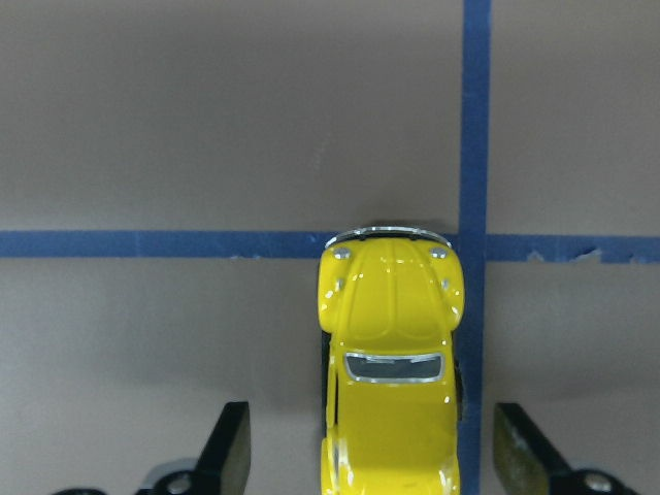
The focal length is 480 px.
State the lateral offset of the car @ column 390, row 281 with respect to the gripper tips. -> Right by 0.006m.
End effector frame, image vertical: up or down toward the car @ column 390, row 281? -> Up.
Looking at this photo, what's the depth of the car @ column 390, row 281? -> 0.150m.
